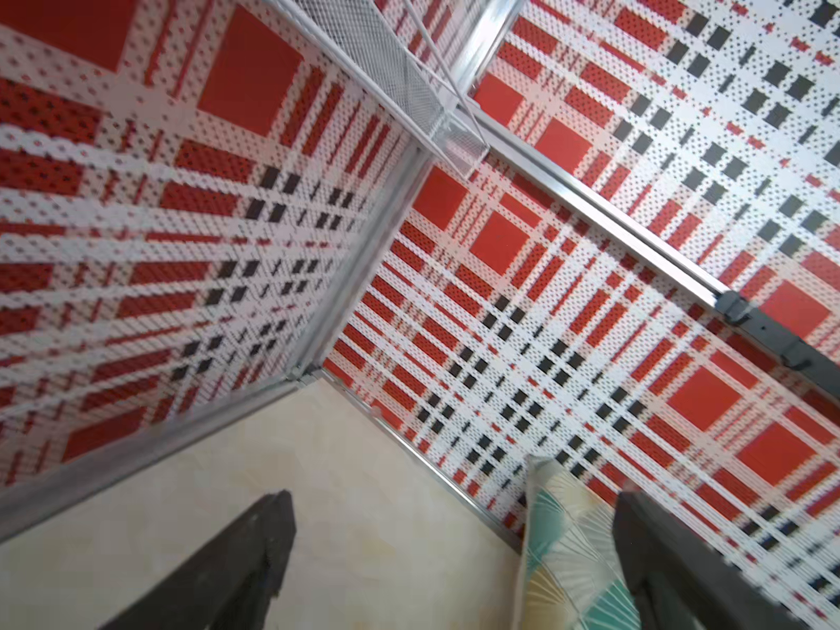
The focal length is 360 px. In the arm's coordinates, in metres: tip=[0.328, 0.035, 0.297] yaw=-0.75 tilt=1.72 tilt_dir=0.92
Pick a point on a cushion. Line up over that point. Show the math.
Cushion: at (574, 594)
Where the gripper would land: below the image
Error right in the image ≈ 0.256 m
Error up in the image ≈ 0.183 m
Image right, in the arm's axes = (cos(yaw), sin(yaw)) = (cos(-0.75), sin(-0.75)) = (0.732, -0.682)
Image up, in the arm's axes = (-sin(yaw), cos(yaw)) = (0.682, 0.732)
Move = error right · image right + error up · image up = 0.256 · (0.732, -0.682) + 0.183 · (0.682, 0.732) = (0.312, -0.041) m
Target = tip + move = (0.328, 0.035) + (0.312, -0.041) = (0.640, -0.006) m
Distance to move = √(0.312² + (-0.041)²) = 0.315 m
Already lined up (within 0.02 m)? 0.315 ≥ 0.02, so no
